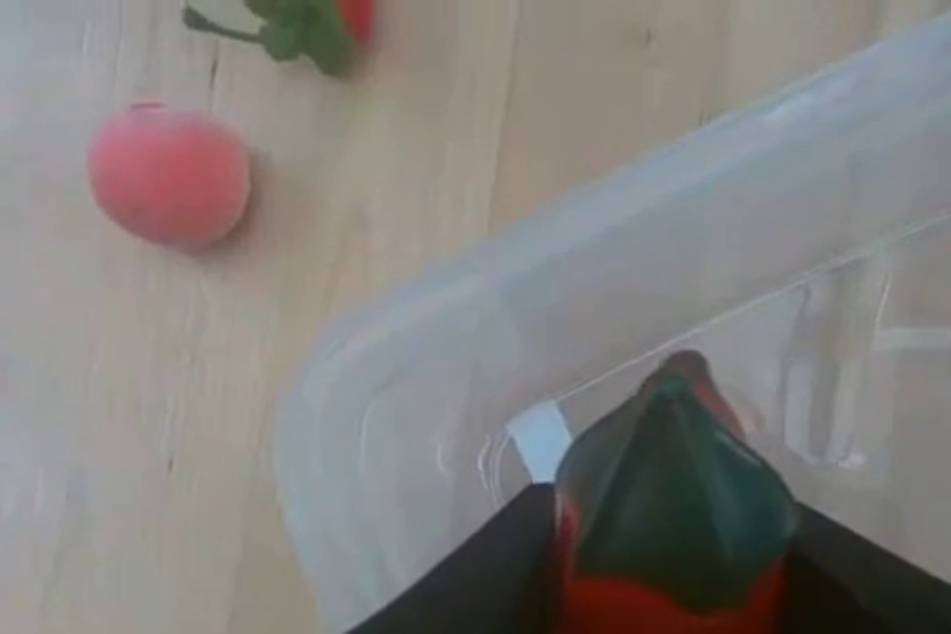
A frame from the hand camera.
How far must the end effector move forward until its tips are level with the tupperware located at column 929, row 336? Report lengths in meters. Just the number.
0.057
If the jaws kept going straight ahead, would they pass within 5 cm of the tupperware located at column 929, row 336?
nope
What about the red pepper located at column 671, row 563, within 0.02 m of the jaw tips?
nope
